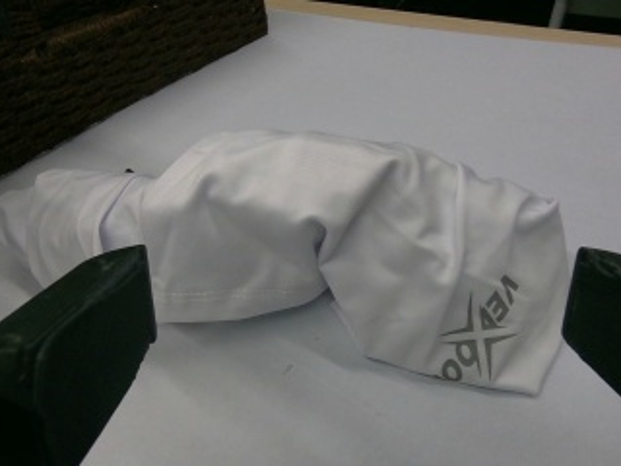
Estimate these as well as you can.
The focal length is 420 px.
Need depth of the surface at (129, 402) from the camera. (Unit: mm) 180
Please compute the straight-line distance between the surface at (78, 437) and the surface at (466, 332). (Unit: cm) 14.0
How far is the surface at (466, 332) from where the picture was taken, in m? 0.165
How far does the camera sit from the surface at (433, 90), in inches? 13.4
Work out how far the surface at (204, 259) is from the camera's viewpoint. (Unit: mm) 166
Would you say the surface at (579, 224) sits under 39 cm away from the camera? Yes.
